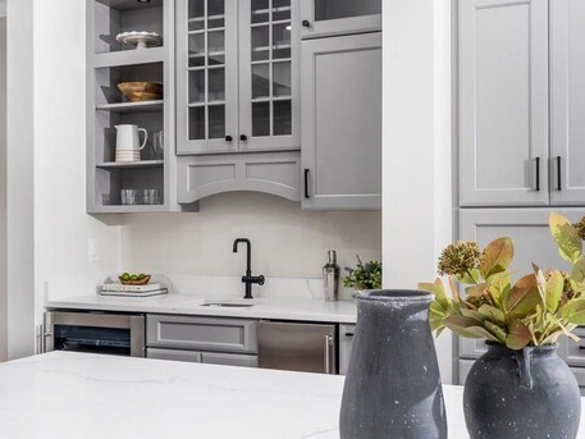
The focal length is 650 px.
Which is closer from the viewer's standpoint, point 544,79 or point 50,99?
point 544,79

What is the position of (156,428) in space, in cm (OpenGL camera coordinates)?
(-22, -34, -107)

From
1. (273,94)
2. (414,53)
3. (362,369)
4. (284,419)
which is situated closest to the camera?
(362,369)

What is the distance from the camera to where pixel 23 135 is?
10.9 ft

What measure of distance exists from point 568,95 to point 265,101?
1.41m

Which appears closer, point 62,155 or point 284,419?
point 284,419

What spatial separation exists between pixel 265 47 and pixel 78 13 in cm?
112

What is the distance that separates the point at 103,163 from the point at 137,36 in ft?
2.34

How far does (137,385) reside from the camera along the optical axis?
1355 mm

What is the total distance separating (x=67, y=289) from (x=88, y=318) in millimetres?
307

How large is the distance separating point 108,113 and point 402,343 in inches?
129

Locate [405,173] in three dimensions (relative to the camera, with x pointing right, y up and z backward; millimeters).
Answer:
(467, 191, -2693)

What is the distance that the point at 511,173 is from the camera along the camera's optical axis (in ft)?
9.12

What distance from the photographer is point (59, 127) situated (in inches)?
136

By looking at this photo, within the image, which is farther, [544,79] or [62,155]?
[62,155]

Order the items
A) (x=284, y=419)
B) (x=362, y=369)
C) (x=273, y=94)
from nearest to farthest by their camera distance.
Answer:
(x=362, y=369), (x=284, y=419), (x=273, y=94)

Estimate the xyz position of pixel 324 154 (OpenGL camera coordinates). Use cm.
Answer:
(15, 31, -307)

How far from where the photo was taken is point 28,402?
1.24 metres

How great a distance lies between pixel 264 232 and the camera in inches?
141

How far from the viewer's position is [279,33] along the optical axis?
10.7 feet

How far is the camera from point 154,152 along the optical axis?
3.70 meters

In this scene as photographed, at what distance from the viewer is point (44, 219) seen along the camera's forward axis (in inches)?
131

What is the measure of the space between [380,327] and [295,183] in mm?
2464
